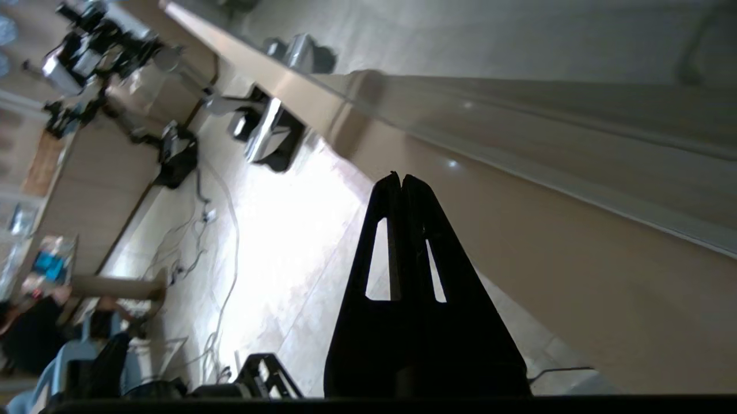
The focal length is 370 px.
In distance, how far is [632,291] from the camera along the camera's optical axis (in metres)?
0.216

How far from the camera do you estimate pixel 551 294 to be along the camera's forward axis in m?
0.249

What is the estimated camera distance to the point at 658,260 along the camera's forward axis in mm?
210

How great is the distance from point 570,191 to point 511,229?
0.048m

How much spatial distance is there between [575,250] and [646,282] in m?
0.042

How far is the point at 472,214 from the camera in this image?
307 mm

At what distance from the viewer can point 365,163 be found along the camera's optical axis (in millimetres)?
427

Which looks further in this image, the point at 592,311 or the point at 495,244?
the point at 495,244

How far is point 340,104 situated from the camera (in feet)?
1.587

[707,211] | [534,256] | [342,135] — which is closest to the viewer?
[707,211]

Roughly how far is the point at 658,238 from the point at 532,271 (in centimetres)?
7.5

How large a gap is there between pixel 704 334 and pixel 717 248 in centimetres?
4.5

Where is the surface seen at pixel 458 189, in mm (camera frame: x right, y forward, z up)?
(75, 323, 16)

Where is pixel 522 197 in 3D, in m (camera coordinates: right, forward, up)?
(0.112, 0.278, 0.008)

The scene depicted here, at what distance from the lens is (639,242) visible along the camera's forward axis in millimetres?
219

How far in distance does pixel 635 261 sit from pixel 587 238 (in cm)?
2.9

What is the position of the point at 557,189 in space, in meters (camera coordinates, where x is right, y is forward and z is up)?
(0.131, 0.261, 0.013)

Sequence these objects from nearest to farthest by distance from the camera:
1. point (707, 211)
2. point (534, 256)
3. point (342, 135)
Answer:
point (707, 211) < point (534, 256) < point (342, 135)

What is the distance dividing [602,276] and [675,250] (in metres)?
0.040

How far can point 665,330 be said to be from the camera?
202 mm

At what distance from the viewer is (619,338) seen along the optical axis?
0.710 feet

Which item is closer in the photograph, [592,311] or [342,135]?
[592,311]
